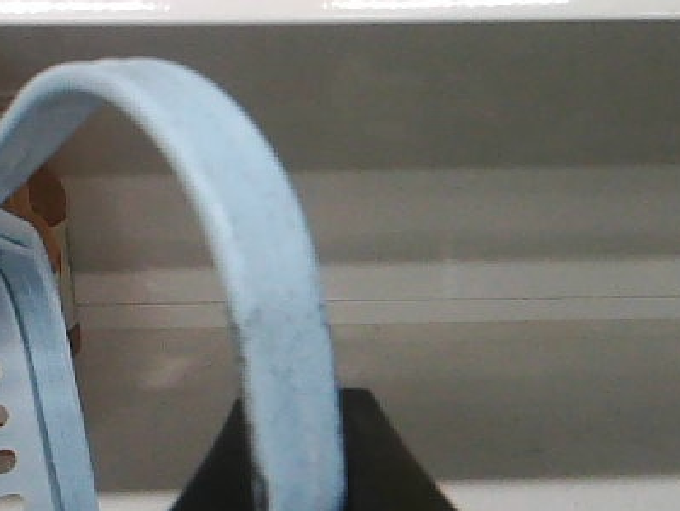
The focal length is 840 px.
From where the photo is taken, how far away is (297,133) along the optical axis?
24.09 inches

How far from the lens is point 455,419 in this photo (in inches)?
21.05

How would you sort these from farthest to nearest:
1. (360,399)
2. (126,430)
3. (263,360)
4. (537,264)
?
1. (537,264)
2. (126,430)
3. (360,399)
4. (263,360)

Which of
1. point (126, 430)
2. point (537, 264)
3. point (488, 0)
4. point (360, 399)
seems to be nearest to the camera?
point (360, 399)

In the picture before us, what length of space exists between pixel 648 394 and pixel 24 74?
18.74 inches

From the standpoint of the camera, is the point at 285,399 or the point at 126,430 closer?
the point at 285,399

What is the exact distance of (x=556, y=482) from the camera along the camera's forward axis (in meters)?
0.481

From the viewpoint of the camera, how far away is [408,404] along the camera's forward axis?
54.6 centimetres

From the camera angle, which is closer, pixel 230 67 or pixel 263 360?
pixel 263 360

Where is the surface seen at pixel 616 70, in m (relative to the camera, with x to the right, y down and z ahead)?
(0.197, -0.132, 0.611)

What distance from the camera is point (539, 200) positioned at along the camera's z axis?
644mm

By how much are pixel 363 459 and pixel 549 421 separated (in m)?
0.459

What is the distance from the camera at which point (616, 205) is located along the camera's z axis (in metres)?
0.650

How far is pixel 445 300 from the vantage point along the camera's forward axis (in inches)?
26.21

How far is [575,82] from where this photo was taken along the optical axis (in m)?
0.612

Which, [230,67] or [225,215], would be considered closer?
[225,215]

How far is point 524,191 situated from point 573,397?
0.160 meters

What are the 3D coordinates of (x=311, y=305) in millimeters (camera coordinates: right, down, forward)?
(-3, 5, 89)

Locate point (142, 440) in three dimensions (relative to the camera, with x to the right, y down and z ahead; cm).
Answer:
(-11.7, 10.9, 49.5)

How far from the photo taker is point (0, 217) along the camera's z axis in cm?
19.8

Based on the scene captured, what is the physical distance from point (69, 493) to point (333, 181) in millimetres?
392

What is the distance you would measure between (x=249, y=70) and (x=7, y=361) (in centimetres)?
38.5

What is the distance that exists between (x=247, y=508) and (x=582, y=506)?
0.407 meters
